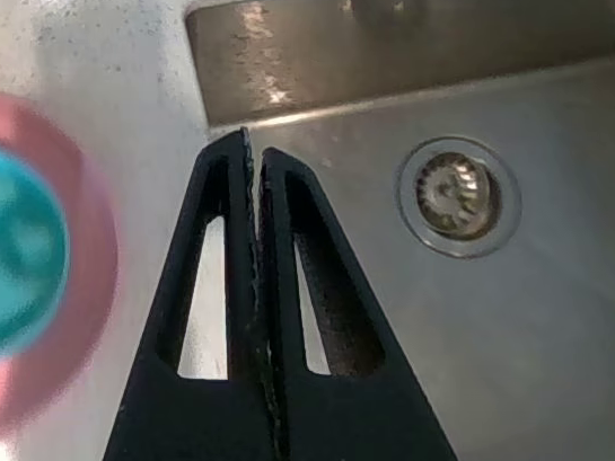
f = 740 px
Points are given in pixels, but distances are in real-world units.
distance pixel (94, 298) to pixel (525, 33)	19 in
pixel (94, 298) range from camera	16 in
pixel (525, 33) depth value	27 in
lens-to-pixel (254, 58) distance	23 in
